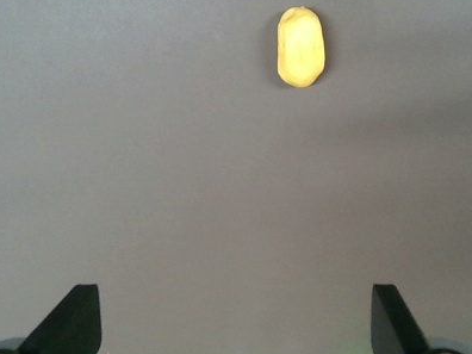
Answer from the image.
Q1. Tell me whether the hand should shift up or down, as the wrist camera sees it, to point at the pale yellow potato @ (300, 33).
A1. up

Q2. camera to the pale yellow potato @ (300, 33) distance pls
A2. 52.4 cm

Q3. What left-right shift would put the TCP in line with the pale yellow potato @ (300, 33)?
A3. right by 4.9 cm

